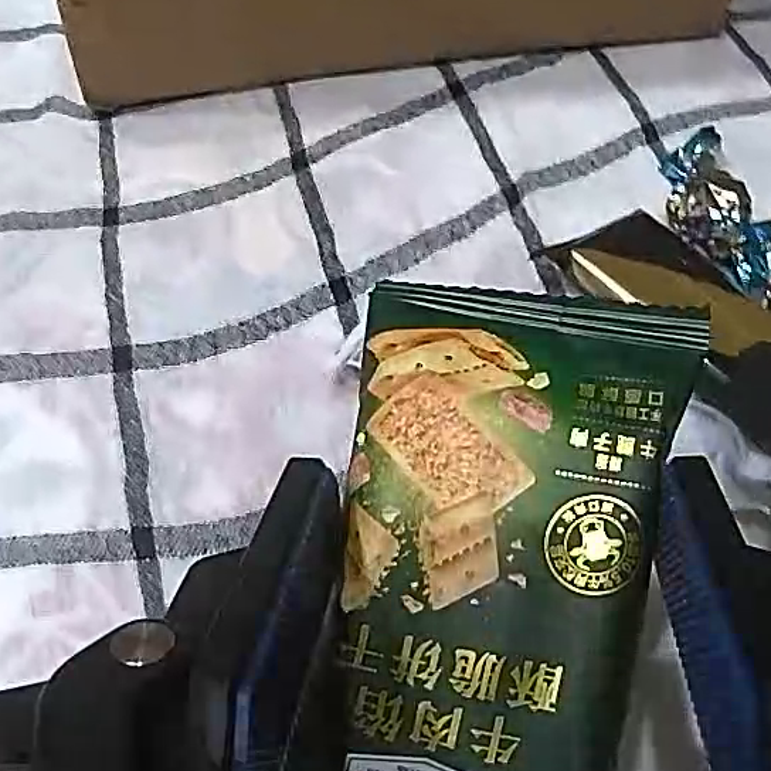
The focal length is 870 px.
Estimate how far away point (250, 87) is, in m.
0.278
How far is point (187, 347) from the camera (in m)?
0.213
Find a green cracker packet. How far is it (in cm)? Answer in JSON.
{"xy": [461, 719], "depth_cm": 10.2}
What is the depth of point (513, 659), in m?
0.105
